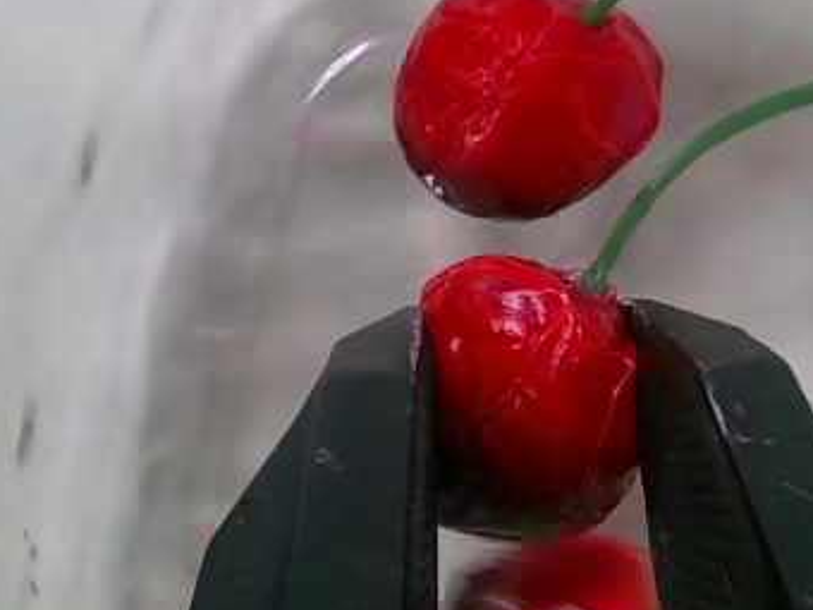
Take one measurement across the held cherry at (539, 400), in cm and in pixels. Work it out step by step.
Physical size ≈ 2.6 cm
Edges: (519, 259), (558, 522)
Size in pixels = √((558 − 519)² + (522 − 259)²) = 266 px
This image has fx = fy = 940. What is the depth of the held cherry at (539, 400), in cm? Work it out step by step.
Depth = focal length × physical size ÷ size in pixels = 940 × 2.6 ÷ 266 = 9.2 cm
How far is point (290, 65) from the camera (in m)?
0.142
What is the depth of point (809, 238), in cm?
12.5
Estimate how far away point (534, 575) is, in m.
0.113
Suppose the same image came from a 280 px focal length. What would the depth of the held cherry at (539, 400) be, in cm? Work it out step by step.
Depth = focal length × physical size ÷ size in pixels = 280 × 2.6 ÷ 266 = 2.7 cm
